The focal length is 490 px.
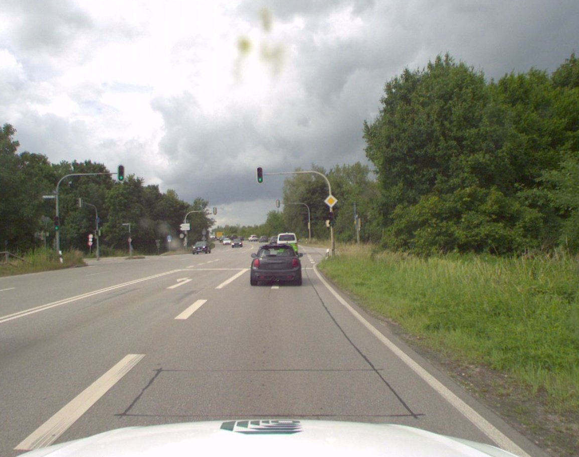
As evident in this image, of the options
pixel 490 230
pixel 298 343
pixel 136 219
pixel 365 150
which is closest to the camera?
pixel 298 343

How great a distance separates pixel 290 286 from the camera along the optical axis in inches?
628

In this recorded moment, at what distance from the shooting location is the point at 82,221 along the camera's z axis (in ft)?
222

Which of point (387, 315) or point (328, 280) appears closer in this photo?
point (387, 315)

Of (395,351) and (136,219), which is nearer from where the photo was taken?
(395,351)

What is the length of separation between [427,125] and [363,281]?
1148 cm

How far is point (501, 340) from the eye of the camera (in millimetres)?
6491

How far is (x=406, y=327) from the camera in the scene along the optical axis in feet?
27.2

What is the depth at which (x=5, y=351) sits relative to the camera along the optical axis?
6532 mm

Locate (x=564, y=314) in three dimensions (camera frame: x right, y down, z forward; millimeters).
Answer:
(3901, 1224, 7296)

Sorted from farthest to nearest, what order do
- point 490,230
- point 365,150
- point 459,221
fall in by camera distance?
1. point 365,150
2. point 459,221
3. point 490,230

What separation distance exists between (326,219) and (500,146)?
2165 inches

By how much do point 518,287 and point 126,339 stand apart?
7600mm

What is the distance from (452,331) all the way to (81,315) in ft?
23.3

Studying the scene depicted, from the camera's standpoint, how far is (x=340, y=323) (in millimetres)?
8885

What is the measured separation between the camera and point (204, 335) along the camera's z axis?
7775mm

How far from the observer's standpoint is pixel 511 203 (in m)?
23.9

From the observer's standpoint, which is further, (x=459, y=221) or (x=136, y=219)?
(x=136, y=219)

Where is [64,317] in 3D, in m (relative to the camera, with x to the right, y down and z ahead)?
(-4.64, 1.80, 9.64)

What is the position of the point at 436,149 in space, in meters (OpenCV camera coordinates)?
(7.04, -3.81, 24.57)

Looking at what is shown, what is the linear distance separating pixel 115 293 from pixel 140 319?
17.7 ft

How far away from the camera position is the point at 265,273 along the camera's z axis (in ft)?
50.9

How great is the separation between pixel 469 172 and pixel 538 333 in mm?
17923
